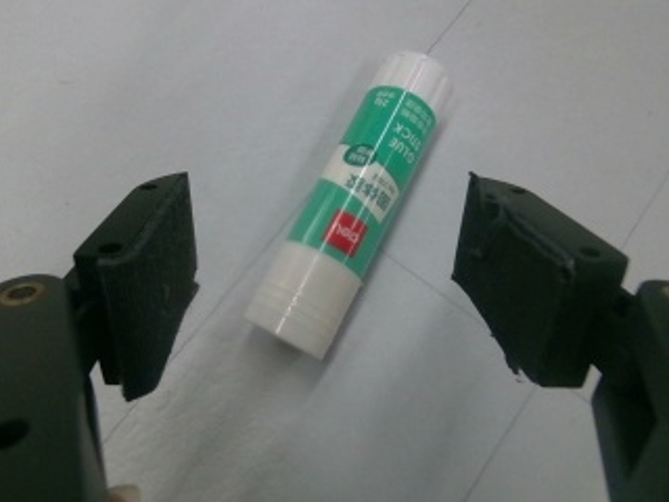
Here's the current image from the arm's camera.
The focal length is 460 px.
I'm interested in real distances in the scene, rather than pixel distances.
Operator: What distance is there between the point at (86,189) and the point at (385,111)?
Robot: 0.103 meters
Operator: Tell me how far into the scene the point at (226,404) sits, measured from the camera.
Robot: 0.135 meters
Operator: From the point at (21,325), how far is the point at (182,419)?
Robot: 0.080 meters
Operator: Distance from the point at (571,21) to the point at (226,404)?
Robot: 0.185 meters
